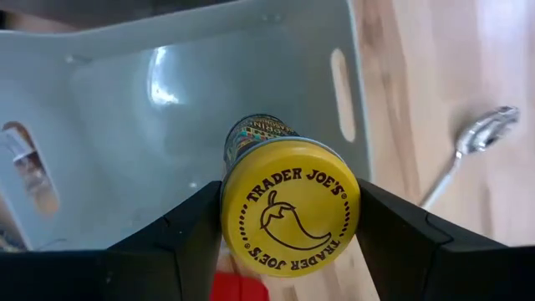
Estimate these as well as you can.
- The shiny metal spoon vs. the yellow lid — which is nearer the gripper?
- the yellow lid
